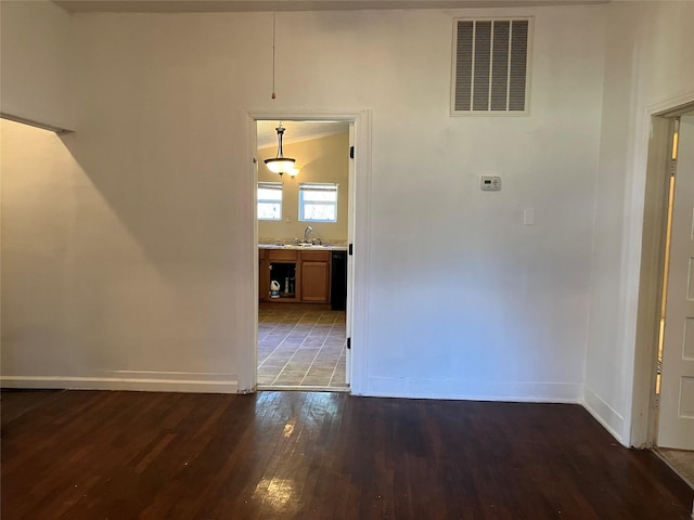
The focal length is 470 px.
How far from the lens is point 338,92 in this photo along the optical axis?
3.43 meters

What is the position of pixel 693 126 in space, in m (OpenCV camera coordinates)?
(1.93, -0.75, 2.63)

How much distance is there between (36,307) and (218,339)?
144cm

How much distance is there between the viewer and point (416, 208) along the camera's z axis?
3459 millimetres

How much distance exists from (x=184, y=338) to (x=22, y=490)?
57.6 inches

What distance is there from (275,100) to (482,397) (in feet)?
8.80

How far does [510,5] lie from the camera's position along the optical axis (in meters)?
3.26

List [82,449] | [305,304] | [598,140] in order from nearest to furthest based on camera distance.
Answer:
[82,449] < [598,140] < [305,304]

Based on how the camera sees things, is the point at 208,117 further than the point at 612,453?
Yes

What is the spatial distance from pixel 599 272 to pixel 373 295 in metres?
1.59

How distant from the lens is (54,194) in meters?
3.59

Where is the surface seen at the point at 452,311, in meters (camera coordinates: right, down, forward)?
(0.79, 0.38, 3.51)

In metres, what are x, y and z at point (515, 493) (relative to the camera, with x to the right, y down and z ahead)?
(0.85, 1.17, 2.37)

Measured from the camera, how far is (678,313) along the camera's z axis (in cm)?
274

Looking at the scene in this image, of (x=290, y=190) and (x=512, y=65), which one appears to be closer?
(x=512, y=65)

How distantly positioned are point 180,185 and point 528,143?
2.57 meters

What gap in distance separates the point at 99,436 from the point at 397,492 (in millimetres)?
1867

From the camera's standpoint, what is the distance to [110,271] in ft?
11.9

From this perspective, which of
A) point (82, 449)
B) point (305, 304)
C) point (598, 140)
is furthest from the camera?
point (305, 304)

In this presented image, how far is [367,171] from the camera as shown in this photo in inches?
136

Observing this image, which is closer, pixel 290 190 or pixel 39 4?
pixel 39 4

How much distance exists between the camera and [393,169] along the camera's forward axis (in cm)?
345

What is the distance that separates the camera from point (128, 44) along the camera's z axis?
347 centimetres
